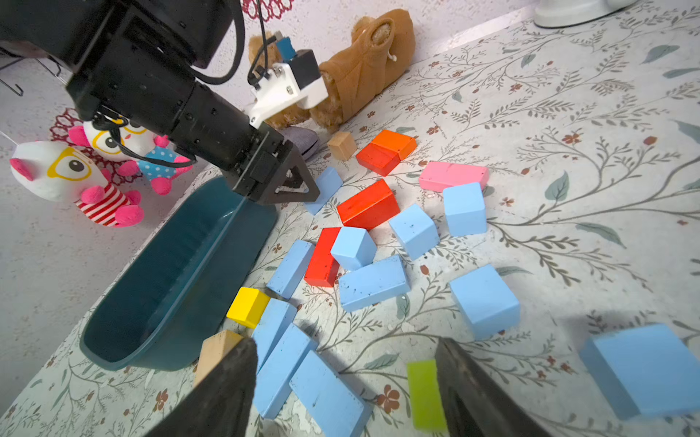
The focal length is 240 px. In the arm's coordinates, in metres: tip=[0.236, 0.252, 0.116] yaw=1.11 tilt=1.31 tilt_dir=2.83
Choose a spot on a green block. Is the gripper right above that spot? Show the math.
Green block: pixel (426, 402)
Where the gripper would land: (409, 396)
Gap right in the image ≈ 0.008 m
Gap up in the image ≈ -0.004 m
Image right, in the arm's axes = (cos(yaw), sin(yaw)) = (cos(1.11), sin(1.11)) = (0.445, 0.896)
Image up, in the arm's axes = (-sin(yaw), cos(yaw)) = (-0.896, 0.445)
Move = gap right × image right + gap up × image up = 0.008 × (0.445, 0.896) + (-0.004) × (-0.896, 0.445) = (0.007, 0.005) m
Goal = tip + move = (0.236, 0.252) + (0.007, 0.005) = (0.243, 0.257) m
Distance to move = √(0.007² + 0.005²) = 0.009 m
Lined up (within 0.02 m)? 0.009 < 0.02, so yes
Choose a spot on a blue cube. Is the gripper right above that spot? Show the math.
Blue cube: pixel (630, 357)
Where the gripper would land: (409, 396)
Gap right in the image ≈ 0.105 m
Gap up in the image ≈ 0.005 m
Image right, in the arm's axes = (cos(yaw), sin(yaw)) = (cos(1.11), sin(1.11)) = (0.445, 0.896)
Image up, in the arm's axes = (-sin(yaw), cos(yaw)) = (-0.896, 0.445)
Move = gap right × image right + gap up × image up = 0.105 × (0.445, 0.896) + 0.005 × (-0.896, 0.445) = (0.042, 0.096) m
Goal = tip + move = (0.236, 0.252) + (0.042, 0.096) = (0.278, 0.348) m
Distance to move = √(0.042² + 0.096²) = 0.105 m
Lined up (within 0.02 m)? 0.105 ≥ 0.02, so no
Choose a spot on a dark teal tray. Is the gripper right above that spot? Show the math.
Dark teal tray: pixel (198, 283)
Where the gripper would land: (409, 396)
Gap right in the image ≈ -0.196 m
Gap up in the image ≈ 0.102 m
Image right, in the arm's axes = (cos(yaw), sin(yaw)) = (cos(1.11), sin(1.11)) = (0.445, 0.896)
Image up, in the arm's axes = (-sin(yaw), cos(yaw)) = (-0.896, 0.445)
Move = gap right × image right + gap up × image up = -0.196 × (0.445, 0.896) + 0.102 × (-0.896, 0.445) = (-0.179, -0.130) m
Goal = tip + move = (0.236, 0.252) + (-0.179, -0.130) = (0.057, 0.122) m
Distance to move = √((-0.179)² + (-0.130)²) = 0.221 m
Lined up (within 0.02 m)? 0.221 ≥ 0.02, so no
